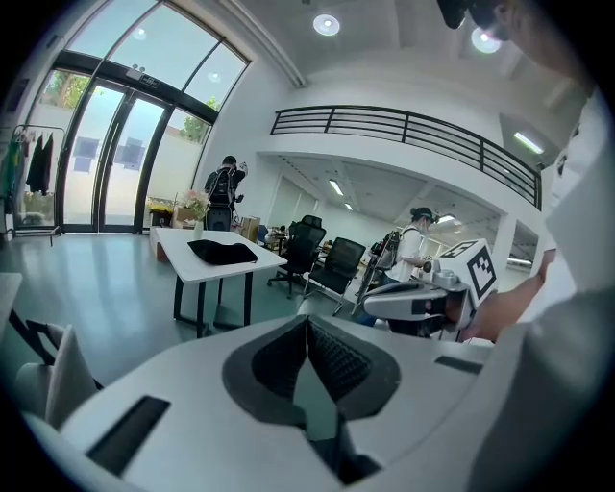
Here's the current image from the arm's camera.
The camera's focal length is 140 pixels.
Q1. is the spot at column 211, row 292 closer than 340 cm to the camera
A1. yes

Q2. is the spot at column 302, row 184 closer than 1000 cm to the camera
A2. yes

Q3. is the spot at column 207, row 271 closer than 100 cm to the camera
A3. yes

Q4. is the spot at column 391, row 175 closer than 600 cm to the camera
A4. yes

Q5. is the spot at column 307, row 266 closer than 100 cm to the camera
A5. no

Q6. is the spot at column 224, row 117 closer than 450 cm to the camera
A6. yes

